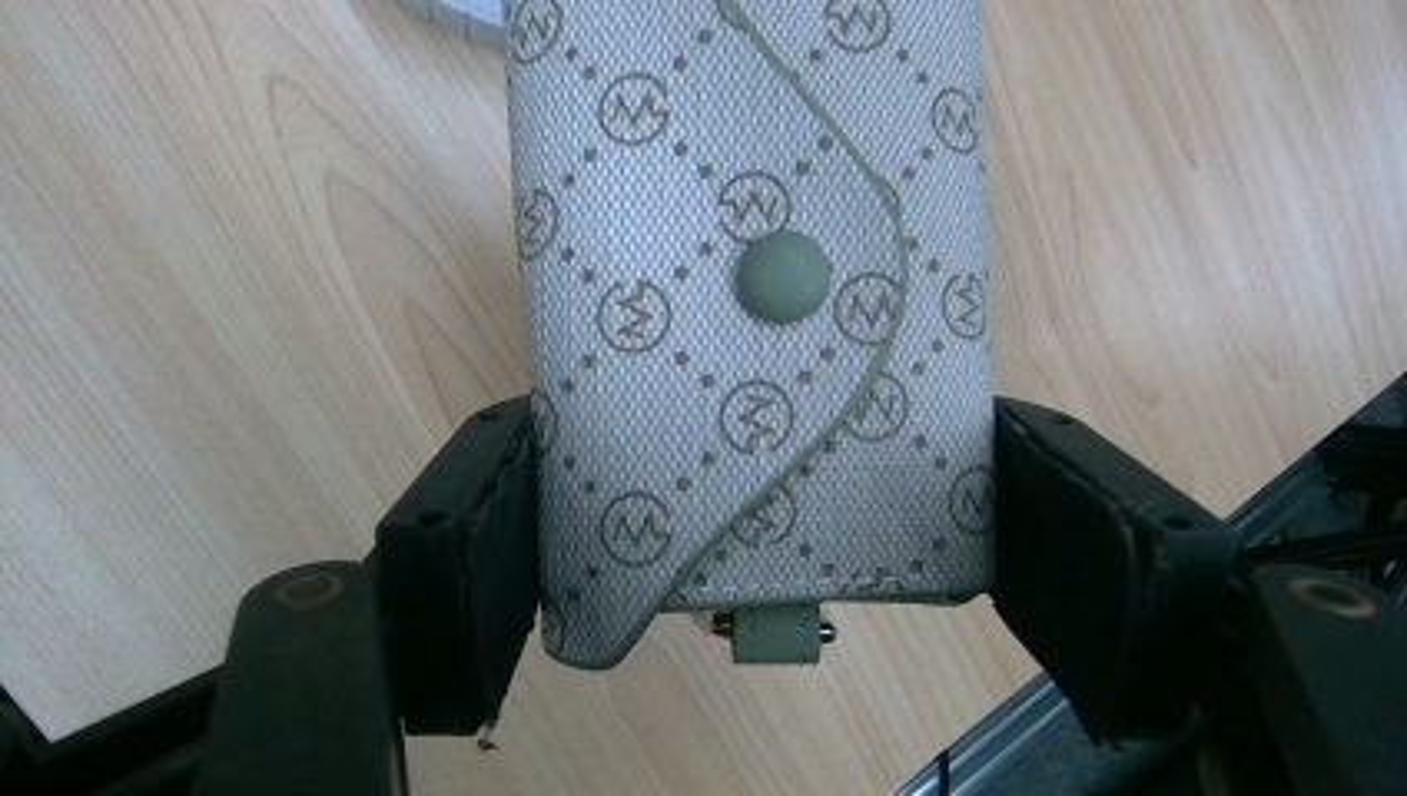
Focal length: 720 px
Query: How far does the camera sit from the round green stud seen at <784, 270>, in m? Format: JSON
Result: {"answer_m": 0.080}
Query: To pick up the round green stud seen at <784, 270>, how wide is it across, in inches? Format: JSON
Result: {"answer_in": 0.4}
